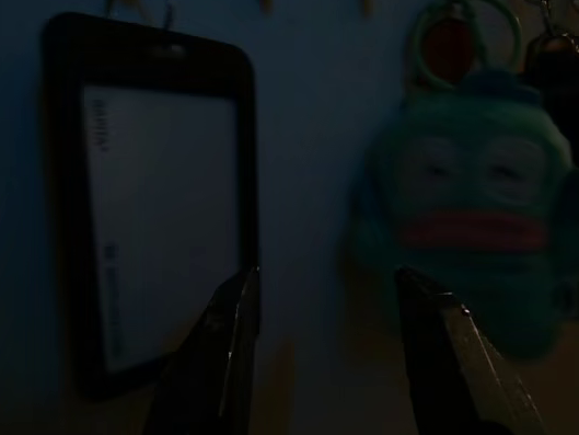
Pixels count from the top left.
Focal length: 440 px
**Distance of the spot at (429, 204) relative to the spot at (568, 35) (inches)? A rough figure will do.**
4 inches

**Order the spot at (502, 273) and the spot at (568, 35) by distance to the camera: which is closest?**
The spot at (502, 273)

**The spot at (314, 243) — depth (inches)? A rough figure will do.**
7 inches

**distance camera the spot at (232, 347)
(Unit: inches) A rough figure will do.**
3 inches

